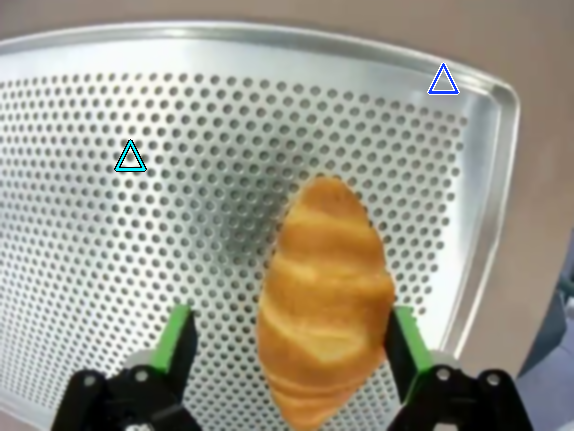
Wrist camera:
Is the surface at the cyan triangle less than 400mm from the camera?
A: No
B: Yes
B

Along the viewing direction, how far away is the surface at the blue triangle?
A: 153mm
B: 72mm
A

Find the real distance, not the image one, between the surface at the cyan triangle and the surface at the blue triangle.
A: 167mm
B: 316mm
A

